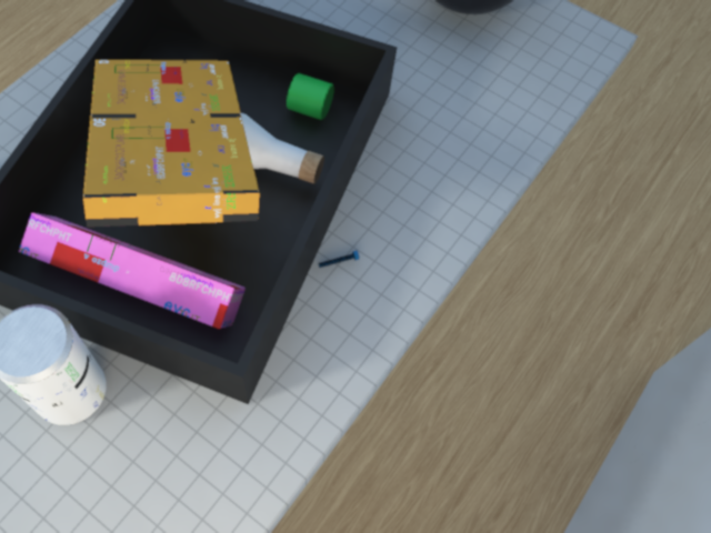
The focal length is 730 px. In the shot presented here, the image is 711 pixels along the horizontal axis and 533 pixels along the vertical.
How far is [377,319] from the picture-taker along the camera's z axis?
71.3 centimetres

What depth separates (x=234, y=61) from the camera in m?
0.852

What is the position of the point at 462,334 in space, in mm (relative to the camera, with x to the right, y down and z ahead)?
(212, 135, 1453)

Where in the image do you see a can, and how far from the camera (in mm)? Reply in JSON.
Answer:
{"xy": [47, 364], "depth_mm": 541}

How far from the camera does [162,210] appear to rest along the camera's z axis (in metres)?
0.564

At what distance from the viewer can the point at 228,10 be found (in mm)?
809

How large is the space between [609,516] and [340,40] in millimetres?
789

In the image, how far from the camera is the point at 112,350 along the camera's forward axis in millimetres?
676

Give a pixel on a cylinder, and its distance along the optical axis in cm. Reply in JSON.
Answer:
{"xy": [310, 96], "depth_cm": 78.8}

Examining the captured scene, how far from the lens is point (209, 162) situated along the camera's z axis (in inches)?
23.59

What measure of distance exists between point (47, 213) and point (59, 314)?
216 mm

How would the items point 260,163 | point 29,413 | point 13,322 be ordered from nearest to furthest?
1. point 13,322
2. point 29,413
3. point 260,163

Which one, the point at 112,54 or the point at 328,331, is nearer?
the point at 328,331

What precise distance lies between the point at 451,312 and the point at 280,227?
2.572 ft

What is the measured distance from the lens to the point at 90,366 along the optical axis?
604 millimetres

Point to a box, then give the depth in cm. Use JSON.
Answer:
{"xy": [132, 270], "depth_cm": 66.3}

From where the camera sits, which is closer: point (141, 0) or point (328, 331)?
point (328, 331)

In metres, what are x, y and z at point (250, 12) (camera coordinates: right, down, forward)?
(-0.116, -0.281, 0.800)

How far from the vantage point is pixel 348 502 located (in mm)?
1285

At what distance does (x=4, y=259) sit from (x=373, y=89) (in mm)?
411
